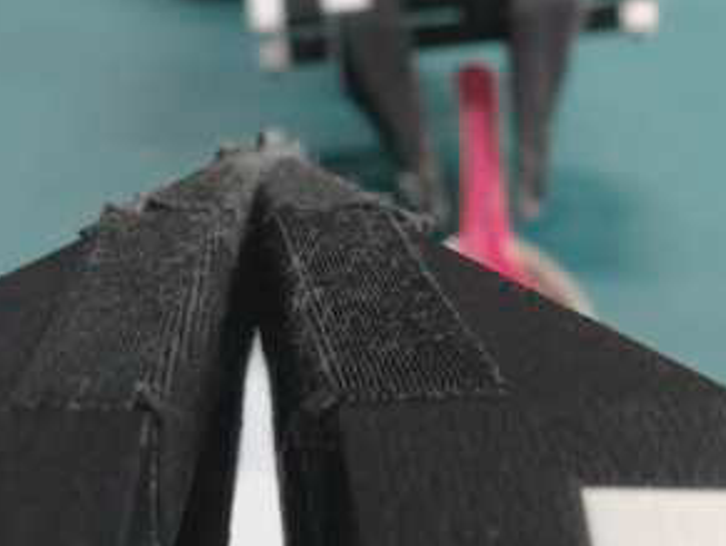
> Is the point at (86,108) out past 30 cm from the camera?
Yes
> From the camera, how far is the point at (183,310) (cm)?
8.2 cm
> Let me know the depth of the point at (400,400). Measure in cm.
6.8 cm
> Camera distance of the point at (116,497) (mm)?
61 mm
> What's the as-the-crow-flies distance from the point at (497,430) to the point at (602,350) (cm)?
1.3 cm
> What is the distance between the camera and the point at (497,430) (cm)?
6.5 cm
